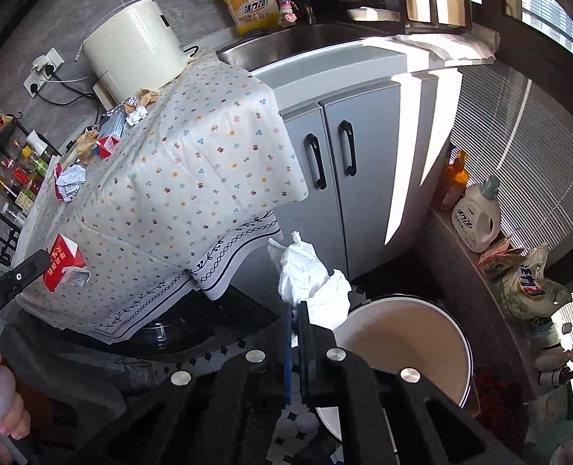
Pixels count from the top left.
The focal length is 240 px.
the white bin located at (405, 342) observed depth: 41.5 centimetres
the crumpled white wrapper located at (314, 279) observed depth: 13.6 centimetres
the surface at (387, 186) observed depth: 52.7 centimetres
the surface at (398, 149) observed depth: 43.5 centimetres
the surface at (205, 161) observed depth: 28.8 centimetres
